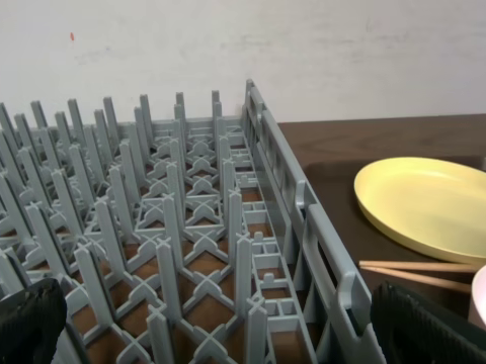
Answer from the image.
In the photo, does the brown tray at x=370, y=246 appear to the left of the hand?
A) Yes
B) No
-> B
What's the approach distance from the fingertips to the dish rack at x=84, y=197?
A) 170 mm
B) 269 mm
-> B
The yellow plate at x=441, y=206, left or right of the fingertips, and how much?
A) right by 263 mm
B) left by 263 mm
-> A
what sideways move puts the gripper in line with the dish rack at x=84, y=197?
A) right by 153 mm
B) left by 153 mm
-> B
